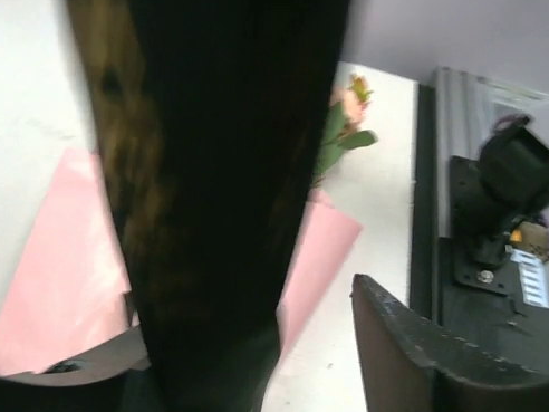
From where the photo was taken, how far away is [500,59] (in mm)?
681

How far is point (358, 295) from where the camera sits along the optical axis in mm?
138

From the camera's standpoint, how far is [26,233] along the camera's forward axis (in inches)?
17.00

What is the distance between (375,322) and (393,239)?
0.406 metres

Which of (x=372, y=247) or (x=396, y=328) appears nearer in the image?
(x=396, y=328)

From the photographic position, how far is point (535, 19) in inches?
24.66

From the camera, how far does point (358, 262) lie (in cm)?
47.2

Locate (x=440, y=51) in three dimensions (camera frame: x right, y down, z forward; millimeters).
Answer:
(262, -242, 693)

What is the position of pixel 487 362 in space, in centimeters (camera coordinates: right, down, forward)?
(3.8, 2.8, 7.4)

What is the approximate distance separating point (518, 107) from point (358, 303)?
69.3 centimetres

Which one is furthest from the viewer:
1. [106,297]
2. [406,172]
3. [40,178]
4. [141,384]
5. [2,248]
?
[406,172]

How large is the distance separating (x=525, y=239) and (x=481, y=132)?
194 millimetres

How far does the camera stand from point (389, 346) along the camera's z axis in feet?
0.304

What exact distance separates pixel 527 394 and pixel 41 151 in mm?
542

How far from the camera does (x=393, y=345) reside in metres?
0.090

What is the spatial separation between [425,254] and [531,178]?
0.458ft

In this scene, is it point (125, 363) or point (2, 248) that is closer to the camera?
point (125, 363)

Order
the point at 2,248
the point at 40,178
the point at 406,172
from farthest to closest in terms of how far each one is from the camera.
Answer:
the point at 406,172 → the point at 40,178 → the point at 2,248

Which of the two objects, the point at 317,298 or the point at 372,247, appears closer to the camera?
the point at 317,298

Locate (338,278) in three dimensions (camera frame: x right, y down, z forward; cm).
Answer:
(6.8, 7.7, 45.6)

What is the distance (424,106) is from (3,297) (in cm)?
59.2

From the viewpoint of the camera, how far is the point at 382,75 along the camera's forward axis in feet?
2.285

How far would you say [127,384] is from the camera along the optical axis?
66 mm
